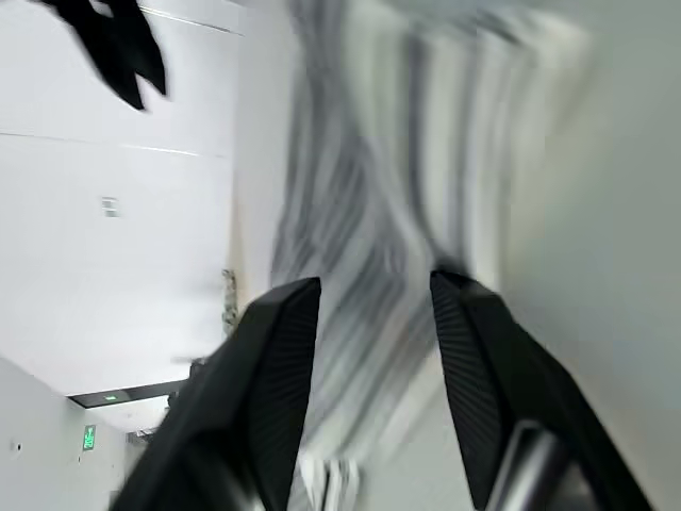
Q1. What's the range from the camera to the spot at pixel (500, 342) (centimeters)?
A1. 6.1

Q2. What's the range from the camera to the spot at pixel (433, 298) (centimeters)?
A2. 8.4

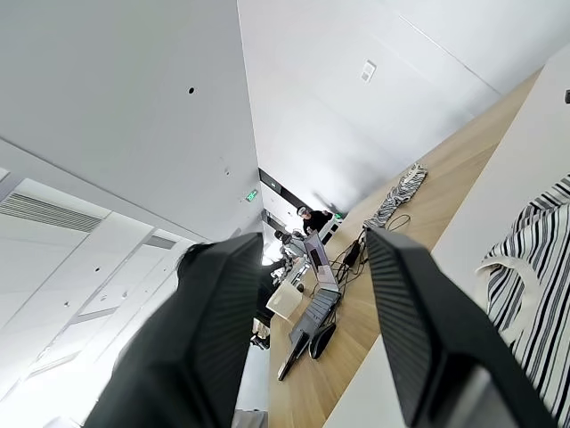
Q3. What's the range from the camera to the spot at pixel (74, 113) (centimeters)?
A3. 123.0

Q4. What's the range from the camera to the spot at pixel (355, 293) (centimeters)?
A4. 79.5

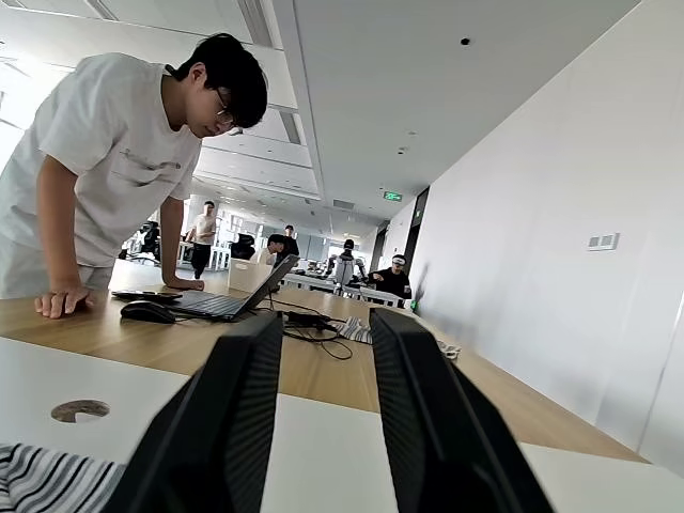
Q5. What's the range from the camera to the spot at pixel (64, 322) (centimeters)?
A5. 54.6

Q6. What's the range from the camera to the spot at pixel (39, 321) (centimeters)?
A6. 52.9

